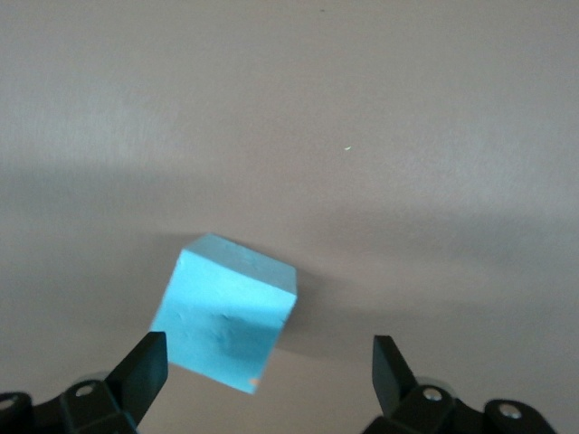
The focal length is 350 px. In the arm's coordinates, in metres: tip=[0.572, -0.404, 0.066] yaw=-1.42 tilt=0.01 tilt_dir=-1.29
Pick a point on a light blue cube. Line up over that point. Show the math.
Light blue cube: at (225, 312)
Spot straight below the gripper: (271, 340)
Gap right in the picture ≈ -0.022 m
Gap up in the picture ≈ 0.015 m
Picture right, in the arm's axes = (cos(yaw), sin(yaw)) = (cos(-1.42), sin(-1.42)) = (0.150, -0.989)
Picture up, in the arm's axes = (-sin(yaw), cos(yaw)) = (0.989, 0.150)
Move = gap right × picture right + gap up × picture up = -0.022 × (0.150, -0.989) + 0.015 × (0.989, 0.150) = (0.012, 0.024) m
Goal = tip + move = (0.572, -0.404) + (0.012, 0.024) = (0.584, -0.380) m
Distance to move = √(0.012² + 0.024²) = 0.027 m
Lined up to begin with (within 0.02 m)? 0.027 ≥ 0.02, so no
